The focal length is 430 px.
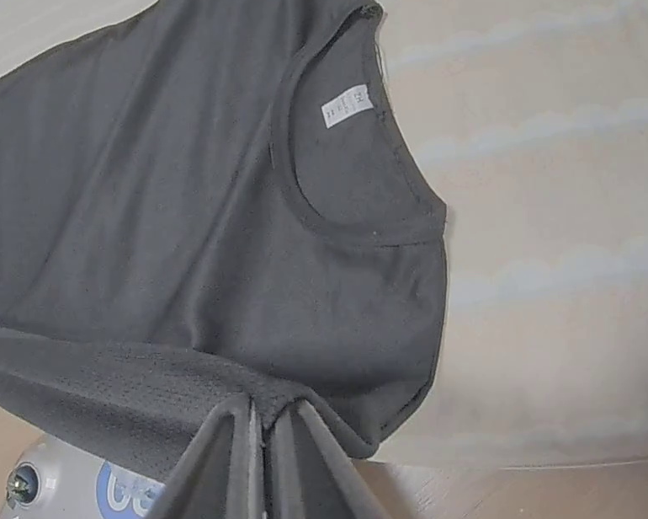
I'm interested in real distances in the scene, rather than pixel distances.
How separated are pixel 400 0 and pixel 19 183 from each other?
0.369 metres

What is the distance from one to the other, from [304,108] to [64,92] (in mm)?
283

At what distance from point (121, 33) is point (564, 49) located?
1.324ft

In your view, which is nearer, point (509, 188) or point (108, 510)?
point (509, 188)

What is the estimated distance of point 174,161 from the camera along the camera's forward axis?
285mm

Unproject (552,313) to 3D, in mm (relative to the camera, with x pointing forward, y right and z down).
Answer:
(188, 101, 26)

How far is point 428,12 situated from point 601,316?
217 millimetres

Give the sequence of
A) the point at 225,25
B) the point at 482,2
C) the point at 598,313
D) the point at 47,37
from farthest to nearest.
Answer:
the point at 47,37
the point at 225,25
the point at 482,2
the point at 598,313

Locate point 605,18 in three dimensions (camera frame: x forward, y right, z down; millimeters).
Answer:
(224, 182, -139)

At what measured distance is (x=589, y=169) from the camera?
0.200 meters

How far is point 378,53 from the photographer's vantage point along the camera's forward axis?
269 mm

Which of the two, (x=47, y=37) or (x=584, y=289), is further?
(x=47, y=37)

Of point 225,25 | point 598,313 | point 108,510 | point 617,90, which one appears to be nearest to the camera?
point 598,313

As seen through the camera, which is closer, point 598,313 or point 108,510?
point 598,313

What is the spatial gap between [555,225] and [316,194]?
0.124 meters

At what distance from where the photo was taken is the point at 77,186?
30.7cm

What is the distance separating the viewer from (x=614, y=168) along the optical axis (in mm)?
196

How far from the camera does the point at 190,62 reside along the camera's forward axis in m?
0.322

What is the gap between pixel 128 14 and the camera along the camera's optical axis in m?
0.401

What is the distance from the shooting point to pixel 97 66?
369mm

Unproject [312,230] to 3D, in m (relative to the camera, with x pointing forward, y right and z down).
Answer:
(0.234, -0.006, -0.015)

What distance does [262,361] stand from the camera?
219 mm

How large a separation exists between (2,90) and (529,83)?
58.1 centimetres
